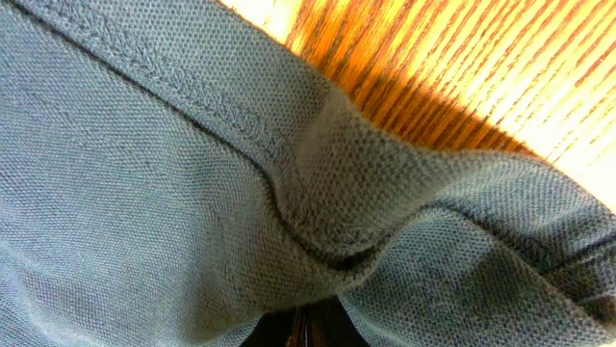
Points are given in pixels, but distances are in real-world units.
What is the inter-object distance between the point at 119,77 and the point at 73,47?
0.040ft

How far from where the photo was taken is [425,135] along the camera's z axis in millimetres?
75

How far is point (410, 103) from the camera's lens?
7.2cm

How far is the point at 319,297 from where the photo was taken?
0.073 metres

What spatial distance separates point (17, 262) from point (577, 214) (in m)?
0.160

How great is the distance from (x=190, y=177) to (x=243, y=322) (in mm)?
43

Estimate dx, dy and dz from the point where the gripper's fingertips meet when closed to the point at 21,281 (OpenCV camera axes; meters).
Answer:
(-0.096, 0.002, 0.010)

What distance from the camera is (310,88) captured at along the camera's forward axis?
0.231 feet

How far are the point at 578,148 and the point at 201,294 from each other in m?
0.106

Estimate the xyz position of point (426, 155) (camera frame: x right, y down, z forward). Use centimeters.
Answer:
(2.5, -0.3, 6.4)

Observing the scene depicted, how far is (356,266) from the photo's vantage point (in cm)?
7.7

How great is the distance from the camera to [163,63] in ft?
0.236

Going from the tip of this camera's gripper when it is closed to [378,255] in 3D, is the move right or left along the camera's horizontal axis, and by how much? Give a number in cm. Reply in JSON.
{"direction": "right", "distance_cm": 1.8}

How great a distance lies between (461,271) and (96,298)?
11.0cm

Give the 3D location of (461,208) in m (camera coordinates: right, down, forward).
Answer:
(0.037, 0.009, 0.075)

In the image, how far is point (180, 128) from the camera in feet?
0.253

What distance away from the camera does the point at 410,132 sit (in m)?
0.075

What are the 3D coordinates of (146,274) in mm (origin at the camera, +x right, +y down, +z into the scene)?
(-48, 31, 95)

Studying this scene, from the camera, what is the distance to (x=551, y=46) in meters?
0.064

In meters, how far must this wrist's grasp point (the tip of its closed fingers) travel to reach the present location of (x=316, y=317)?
0.029
